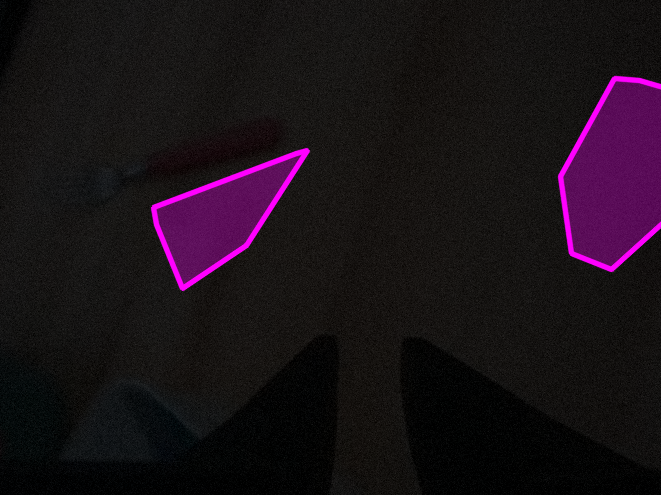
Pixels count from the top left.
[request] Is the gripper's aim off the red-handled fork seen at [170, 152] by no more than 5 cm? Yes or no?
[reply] no
